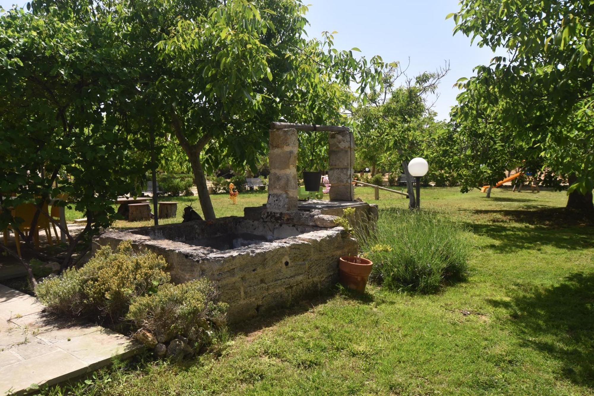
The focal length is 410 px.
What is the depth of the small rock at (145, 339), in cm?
319.7
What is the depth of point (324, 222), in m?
5.449
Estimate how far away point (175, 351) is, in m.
3.213
